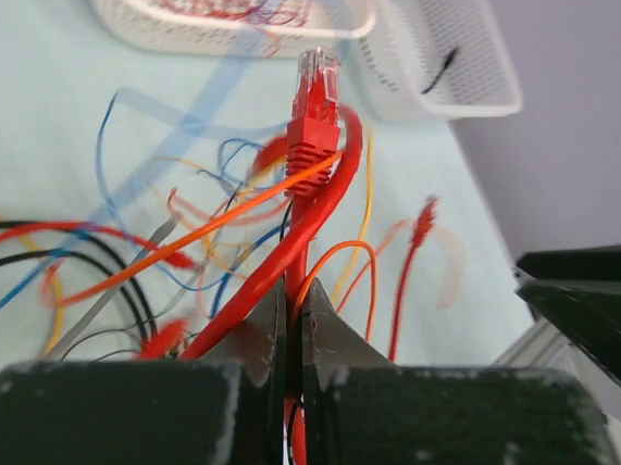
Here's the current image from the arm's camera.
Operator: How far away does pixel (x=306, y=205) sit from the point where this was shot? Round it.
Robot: Roughly 12 centimetres
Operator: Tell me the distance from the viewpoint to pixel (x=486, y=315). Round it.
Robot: Roughly 65 centimetres
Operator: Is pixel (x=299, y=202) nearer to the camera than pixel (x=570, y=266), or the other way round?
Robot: Pixel (x=299, y=202)
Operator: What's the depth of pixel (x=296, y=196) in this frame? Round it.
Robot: Roughly 12 centimetres
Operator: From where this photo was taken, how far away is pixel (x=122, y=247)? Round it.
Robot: Roughly 38 centimetres
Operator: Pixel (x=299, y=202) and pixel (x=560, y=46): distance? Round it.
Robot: Roughly 70 centimetres
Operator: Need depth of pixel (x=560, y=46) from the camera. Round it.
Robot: Roughly 64 centimetres
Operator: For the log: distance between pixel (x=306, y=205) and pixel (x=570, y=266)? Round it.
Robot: Roughly 29 centimetres
